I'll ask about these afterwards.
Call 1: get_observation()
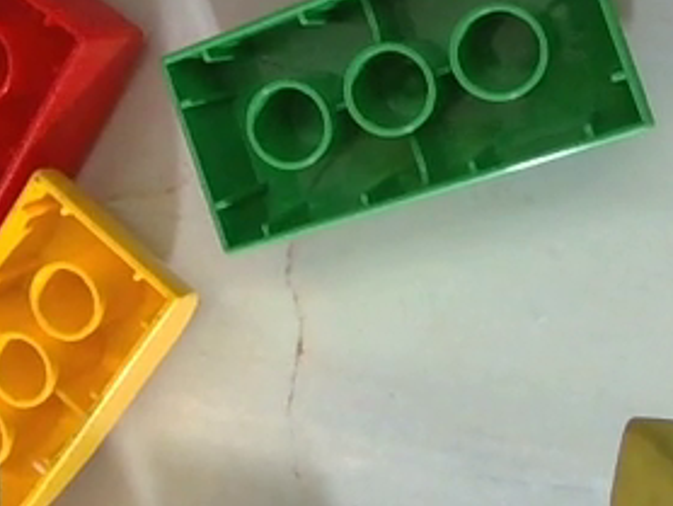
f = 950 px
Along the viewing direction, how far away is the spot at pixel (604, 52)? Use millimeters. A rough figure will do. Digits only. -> 124
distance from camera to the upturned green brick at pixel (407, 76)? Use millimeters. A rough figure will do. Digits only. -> 134
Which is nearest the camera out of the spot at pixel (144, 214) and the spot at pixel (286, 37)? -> spot at pixel (286, 37)
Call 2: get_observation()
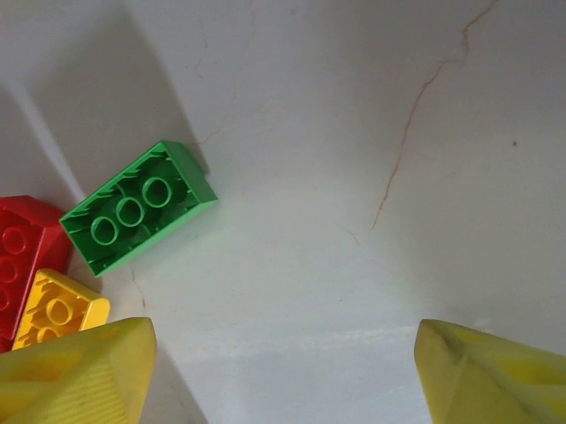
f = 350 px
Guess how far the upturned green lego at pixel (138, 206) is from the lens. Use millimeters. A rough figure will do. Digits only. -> 154
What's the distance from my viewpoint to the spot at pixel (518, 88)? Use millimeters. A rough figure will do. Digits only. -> 136
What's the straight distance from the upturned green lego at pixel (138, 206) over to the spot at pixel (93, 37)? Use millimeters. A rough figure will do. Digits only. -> 88
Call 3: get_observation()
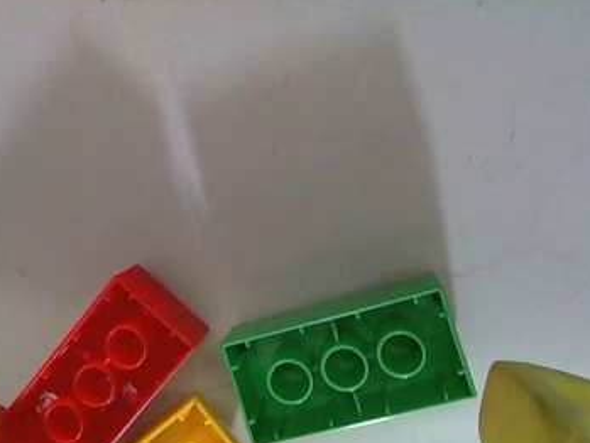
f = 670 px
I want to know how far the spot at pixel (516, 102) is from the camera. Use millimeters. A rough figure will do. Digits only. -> 197
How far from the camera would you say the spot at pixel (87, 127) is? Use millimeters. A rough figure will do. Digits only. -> 212
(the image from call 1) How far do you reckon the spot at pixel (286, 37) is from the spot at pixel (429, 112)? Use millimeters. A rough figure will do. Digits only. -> 26
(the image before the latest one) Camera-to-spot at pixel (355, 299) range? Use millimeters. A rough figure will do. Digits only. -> 158
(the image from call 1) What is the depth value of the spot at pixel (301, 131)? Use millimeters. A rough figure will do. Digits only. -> 140
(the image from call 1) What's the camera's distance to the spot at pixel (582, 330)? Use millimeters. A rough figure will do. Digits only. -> 154
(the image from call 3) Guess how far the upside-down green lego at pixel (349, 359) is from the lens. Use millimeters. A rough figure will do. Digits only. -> 195
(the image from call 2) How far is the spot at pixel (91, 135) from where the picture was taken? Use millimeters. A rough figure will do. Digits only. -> 173
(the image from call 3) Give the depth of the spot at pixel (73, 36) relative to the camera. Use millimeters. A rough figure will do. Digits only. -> 208
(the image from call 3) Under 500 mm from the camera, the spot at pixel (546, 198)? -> Yes.
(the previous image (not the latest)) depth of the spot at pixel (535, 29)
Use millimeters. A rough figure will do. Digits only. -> 132
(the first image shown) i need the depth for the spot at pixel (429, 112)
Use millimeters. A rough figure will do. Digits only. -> 130
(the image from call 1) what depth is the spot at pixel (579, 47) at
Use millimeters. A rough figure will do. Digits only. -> 125
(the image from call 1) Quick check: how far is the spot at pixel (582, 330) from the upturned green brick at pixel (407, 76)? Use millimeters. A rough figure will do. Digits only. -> 50
